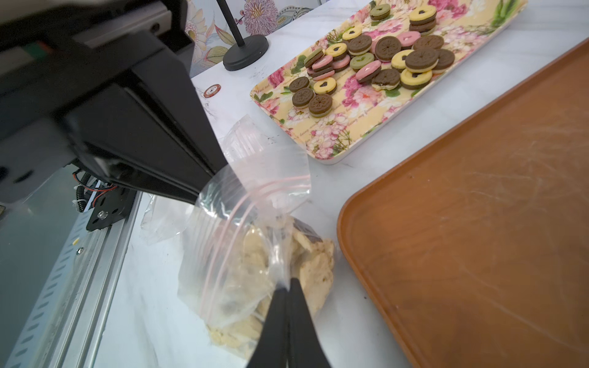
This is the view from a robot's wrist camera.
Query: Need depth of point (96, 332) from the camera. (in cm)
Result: Depth: 20.3 cm.
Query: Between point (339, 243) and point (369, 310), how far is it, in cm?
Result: My estimate is 4.4 cm.
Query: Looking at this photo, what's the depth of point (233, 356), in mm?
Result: I'd say 149 mm.
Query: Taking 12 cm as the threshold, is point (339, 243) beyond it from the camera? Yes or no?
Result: Yes.
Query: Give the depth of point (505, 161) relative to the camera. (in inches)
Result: It's roughly 6.1 in from the lens.
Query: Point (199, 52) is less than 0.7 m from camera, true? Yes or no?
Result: Yes.
